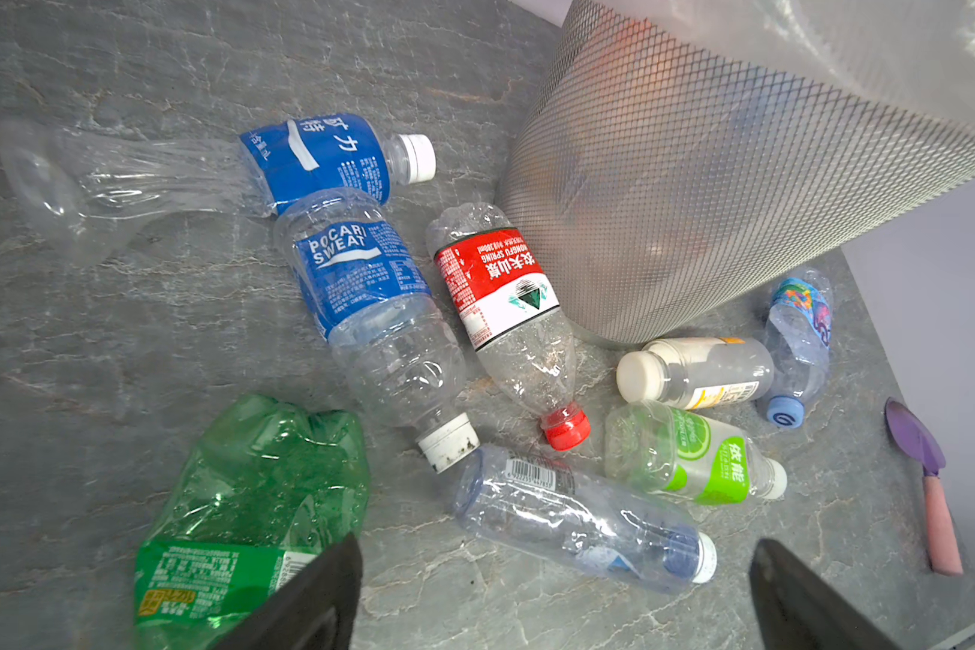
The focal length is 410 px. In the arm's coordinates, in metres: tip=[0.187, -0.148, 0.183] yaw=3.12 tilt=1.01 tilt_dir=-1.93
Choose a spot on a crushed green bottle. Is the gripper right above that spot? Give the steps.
Crushed green bottle: at (254, 512)
Where the gripper would land: (395, 561)
Gap right in the picture ~ -0.071 m
Gap up in the picture ~ 0.019 m
Picture right, in the arm's axes = (cos(yaw), sin(yaw)) = (cos(3.12), sin(3.12)) = (-1.000, 0.022)
Picture up, in the arm's axes = (-sin(yaw), cos(yaw)) = (-0.022, -1.000)
Move = gap right * picture right + gap up * picture up = -0.071 * (-1.000, 0.022) + 0.019 * (-0.022, -1.000) = (0.071, -0.021) m
Target = tip + move = (0.187, -0.148) + (0.071, -0.021) = (0.258, -0.169) m
Length of the move = sqrt(0.071**2 + (-0.021)**2) = 0.074 m
Lined up (within 0.02 m)? 0.074 >= 0.02, so no
